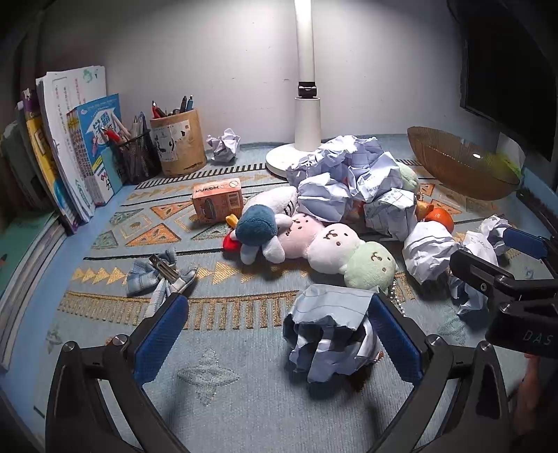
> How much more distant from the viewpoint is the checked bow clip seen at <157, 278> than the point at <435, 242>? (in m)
The checked bow clip seen at <157, 278> sits 0.035 metres further back.
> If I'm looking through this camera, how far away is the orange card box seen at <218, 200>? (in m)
Estimated at 0.232 metres.
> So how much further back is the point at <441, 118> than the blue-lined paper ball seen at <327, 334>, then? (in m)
Roughly 0.292 metres farther from the camera.
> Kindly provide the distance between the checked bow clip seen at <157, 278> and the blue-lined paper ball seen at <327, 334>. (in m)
The distance is about 0.162 metres.
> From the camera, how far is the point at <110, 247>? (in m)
I'd estimate 0.228 metres.
